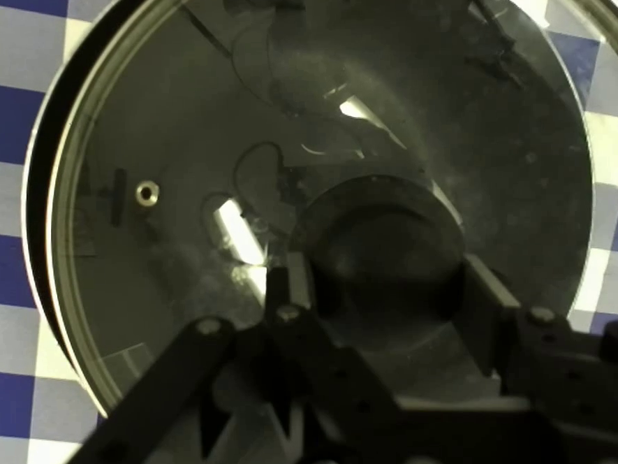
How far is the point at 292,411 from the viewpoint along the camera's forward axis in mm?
107

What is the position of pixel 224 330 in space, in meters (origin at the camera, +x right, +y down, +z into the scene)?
(-0.019, 0.022, 0.116)

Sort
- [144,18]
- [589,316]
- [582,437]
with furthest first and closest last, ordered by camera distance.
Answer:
[589,316] → [144,18] → [582,437]

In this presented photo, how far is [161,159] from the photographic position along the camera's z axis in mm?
206

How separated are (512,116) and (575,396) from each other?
0.142 meters

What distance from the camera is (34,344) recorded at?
0.313 meters

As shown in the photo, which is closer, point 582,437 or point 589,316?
point 582,437

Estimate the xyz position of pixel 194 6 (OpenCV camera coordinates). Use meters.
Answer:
(-0.045, -0.088, 0.198)

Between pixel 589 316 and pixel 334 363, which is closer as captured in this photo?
pixel 334 363

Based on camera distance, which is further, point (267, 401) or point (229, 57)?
point (229, 57)

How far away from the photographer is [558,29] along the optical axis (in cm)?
20.4

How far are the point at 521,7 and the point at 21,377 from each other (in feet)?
1.109

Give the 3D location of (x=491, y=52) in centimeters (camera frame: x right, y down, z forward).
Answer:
(7.2, -7.1, 20.6)

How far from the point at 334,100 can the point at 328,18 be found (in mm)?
31

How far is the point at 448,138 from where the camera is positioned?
211 millimetres

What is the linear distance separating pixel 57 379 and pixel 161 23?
236 mm

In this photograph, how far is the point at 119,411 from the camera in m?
0.091

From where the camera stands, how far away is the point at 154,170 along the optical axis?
207mm

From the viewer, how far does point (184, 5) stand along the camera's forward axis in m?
0.198

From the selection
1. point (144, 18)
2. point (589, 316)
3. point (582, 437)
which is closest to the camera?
point (582, 437)

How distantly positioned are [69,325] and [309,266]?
0.386ft

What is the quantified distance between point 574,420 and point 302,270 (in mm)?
80

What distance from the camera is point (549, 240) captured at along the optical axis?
0.714ft
